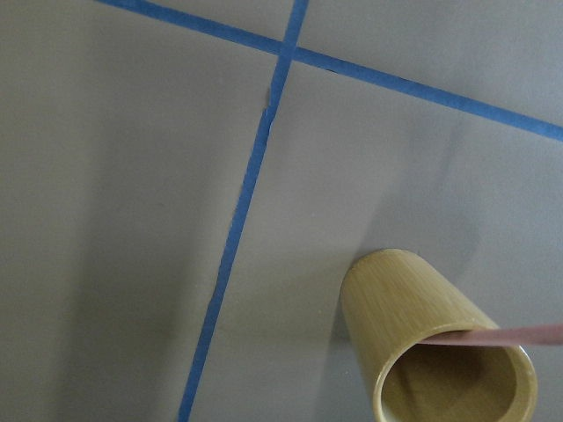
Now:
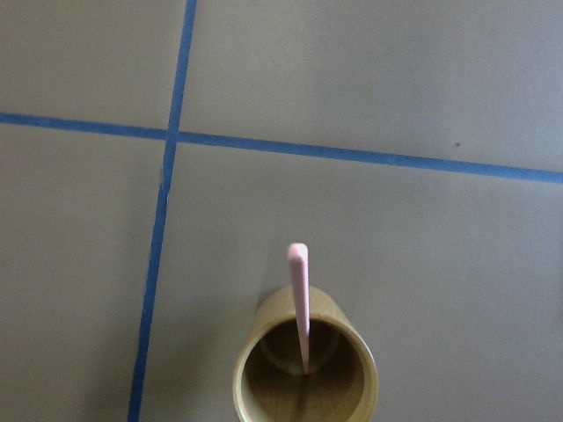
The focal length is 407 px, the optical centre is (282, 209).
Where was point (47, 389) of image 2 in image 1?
[115, 311]
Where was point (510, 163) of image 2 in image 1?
out of view
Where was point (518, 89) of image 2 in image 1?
out of view
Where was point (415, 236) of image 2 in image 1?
[541, 221]
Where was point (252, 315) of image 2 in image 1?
[343, 273]
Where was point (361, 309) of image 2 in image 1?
[461, 288]
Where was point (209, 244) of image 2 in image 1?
[310, 190]
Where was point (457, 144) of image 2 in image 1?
out of view
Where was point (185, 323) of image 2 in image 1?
[269, 269]
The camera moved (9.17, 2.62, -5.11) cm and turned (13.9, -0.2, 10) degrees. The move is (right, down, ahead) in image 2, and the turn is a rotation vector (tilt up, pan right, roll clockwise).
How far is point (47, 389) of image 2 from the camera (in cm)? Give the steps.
Match in image 1: (115, 311)
Lens distortion: small
Without the rotation = (115, 311) rotated by (-13.9, 0.2, -10) degrees = (130, 456)
Parallax in x = 130 - 47 = 83 px
Pixels from centre = 130 - 282 = -152 px
Depth = (focal length · move right - pixels from centre · move ahead) / parallax = (407 · 9.17 - (-152) · (-5.11)) / 83 = (3732.19 - 776.72) / 83 = 2955.47 / 83 = 35.6 cm
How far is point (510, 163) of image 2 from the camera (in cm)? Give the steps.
Match in image 1: out of view, so can't triangulate
Estimated depth ≈ 36.8 cm
